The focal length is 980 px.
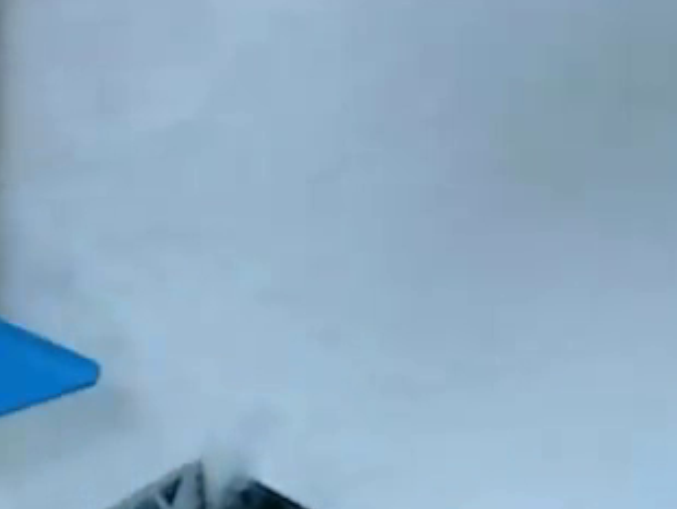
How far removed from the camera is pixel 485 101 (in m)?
0.136

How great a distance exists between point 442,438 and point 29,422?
0.210 feet

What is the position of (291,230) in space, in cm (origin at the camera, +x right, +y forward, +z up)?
(-0.7, 14.1, 0.3)

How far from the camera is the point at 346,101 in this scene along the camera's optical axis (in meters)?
0.137

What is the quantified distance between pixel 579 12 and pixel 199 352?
0.070 meters

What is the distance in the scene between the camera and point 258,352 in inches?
5.73

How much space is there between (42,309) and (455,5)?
0.073m

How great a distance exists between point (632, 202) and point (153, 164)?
0.066 metres

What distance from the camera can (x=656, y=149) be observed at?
13.6cm

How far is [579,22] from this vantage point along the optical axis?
13.3 centimetres

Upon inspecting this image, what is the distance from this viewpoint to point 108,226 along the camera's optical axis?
0.142 meters

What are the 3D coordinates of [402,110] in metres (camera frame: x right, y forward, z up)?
(0.009, 0.137, 0.019)

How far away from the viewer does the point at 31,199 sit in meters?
0.142

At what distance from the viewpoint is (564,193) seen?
138mm

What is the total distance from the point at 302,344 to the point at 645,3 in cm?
6.4

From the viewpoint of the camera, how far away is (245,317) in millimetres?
144

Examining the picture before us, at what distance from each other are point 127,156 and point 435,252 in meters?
0.046

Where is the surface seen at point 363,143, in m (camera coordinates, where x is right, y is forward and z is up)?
(0.003, 0.138, 0.015)
